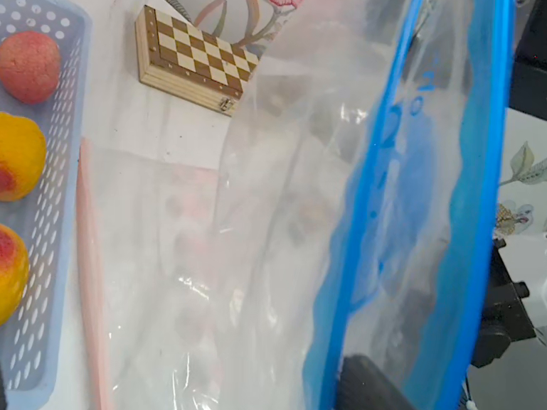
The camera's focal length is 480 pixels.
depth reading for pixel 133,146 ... 48.9 cm.
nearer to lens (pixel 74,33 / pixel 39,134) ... Pixel 39,134.
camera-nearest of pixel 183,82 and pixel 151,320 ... Pixel 151,320.
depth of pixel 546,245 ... 49.9 cm.
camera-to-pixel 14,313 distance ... 30.7 cm.
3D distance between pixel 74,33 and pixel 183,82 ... 17.3 cm.
